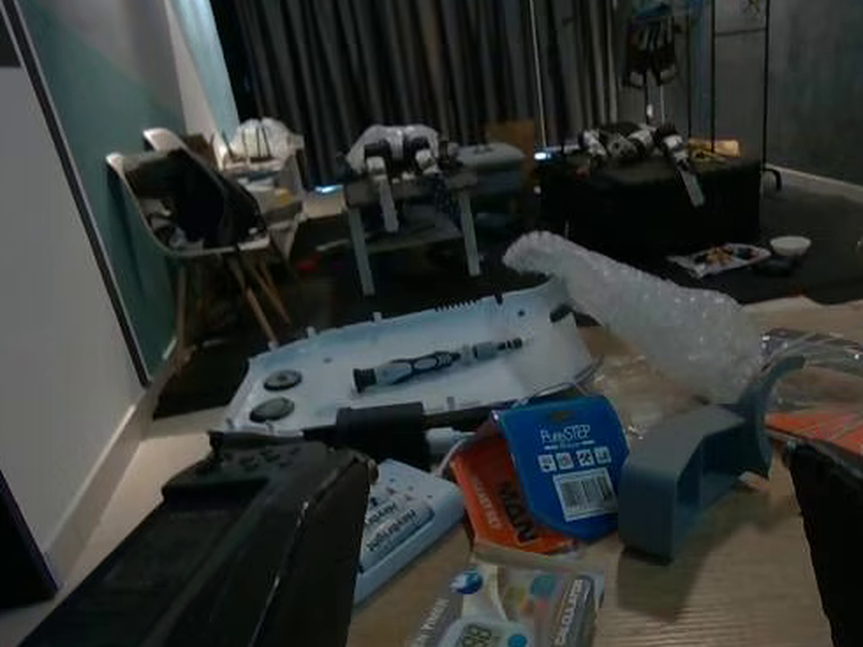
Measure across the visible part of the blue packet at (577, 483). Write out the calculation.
Real size ≈ 8.5 cm
Edge pixels: (551, 402), (596, 538)
Size in pixels = √((596 - 551)² + (538 - 402)²) = 143 px
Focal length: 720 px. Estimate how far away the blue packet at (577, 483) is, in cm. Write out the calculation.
Depth = focal length · real size / size in pixels = 720 · 8.5 / 143 = 42.8 cm
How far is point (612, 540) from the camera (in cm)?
38.5
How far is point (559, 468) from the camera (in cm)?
40.9
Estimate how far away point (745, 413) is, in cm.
40.9
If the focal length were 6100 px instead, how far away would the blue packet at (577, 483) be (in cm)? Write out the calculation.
Depth = focal length · real size / size in pixels = 6100 · 8.5 / 143 = 362.6 cm
